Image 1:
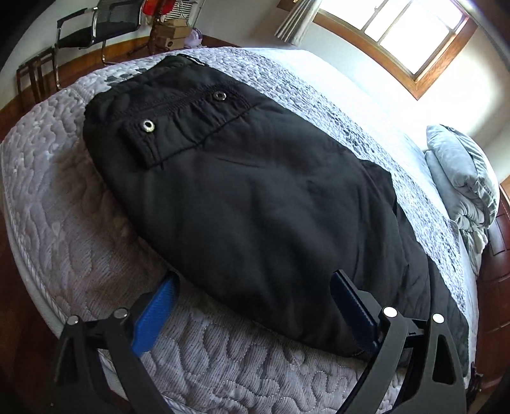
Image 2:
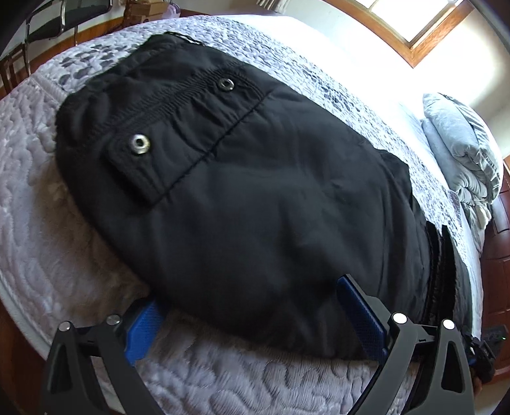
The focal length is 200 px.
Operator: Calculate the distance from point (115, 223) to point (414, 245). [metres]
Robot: 0.229 m.
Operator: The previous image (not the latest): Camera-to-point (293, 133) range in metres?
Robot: 0.152 m.
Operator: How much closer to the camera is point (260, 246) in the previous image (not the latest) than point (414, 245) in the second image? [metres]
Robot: 0.035 m.
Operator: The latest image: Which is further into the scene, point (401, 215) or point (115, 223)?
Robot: Point (401, 215).
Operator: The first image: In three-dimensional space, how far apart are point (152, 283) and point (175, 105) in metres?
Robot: 0.131 m.
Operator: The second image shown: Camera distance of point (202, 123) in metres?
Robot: 0.110 m.
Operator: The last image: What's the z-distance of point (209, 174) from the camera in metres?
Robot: 0.103 m.
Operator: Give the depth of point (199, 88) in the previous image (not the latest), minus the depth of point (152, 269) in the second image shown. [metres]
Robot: 0.066 m.
